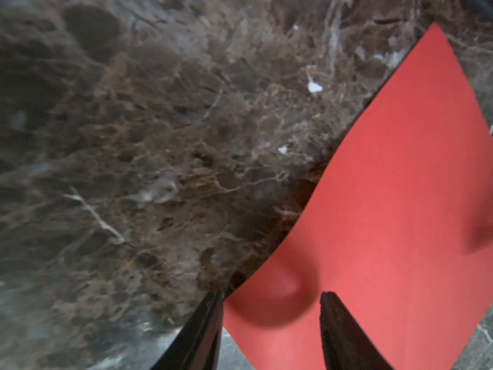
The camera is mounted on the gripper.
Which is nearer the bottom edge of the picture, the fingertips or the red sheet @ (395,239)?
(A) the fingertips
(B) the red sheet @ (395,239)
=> A
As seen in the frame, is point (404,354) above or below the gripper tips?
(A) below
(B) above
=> A
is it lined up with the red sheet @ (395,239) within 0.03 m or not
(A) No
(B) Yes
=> A
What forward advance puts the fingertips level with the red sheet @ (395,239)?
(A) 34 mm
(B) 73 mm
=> A
